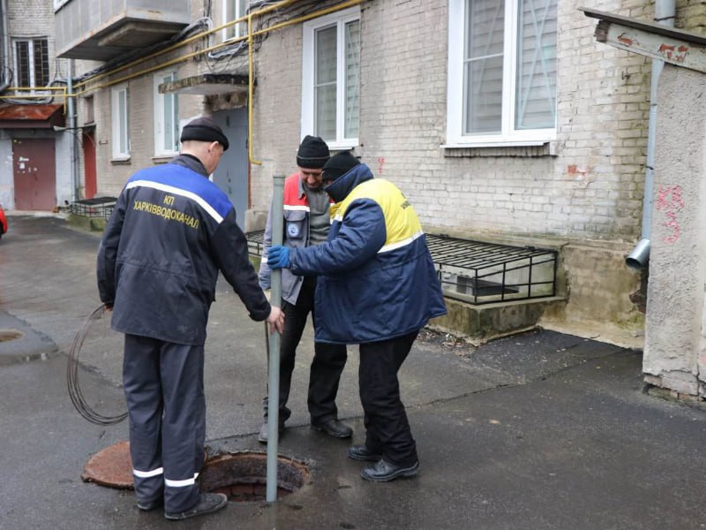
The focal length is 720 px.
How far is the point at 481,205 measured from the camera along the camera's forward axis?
7.57m

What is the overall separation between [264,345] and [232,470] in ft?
8.80

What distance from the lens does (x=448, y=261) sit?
6.70m

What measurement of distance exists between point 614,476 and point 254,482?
75.1 inches

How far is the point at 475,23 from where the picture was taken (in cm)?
782

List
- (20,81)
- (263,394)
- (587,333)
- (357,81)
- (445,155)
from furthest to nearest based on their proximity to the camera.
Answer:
(20,81)
(357,81)
(445,155)
(587,333)
(263,394)

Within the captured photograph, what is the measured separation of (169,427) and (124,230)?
93 centimetres

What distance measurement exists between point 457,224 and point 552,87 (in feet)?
5.77

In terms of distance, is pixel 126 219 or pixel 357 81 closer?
pixel 126 219

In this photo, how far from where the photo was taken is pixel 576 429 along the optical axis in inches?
173

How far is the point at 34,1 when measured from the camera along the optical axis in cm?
2220

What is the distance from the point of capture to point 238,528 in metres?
3.20

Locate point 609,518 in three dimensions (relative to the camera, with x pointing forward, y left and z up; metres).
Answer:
(3.29, -1.17, -1.15)

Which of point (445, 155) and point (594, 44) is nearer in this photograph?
point (594, 44)

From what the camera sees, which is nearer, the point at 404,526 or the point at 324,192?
the point at 404,526

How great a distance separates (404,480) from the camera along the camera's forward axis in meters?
3.71

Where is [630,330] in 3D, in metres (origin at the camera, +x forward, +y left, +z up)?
(6.07, -2.34, -0.55)

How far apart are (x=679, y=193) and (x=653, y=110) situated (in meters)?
1.51

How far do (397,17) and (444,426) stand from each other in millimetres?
5684

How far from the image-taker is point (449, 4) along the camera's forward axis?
25.8ft

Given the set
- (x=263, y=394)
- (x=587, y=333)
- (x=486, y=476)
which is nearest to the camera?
(x=486, y=476)

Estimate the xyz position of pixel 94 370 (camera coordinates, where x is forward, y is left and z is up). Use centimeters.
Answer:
(576, 206, -84)

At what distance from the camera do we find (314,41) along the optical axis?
10461 mm
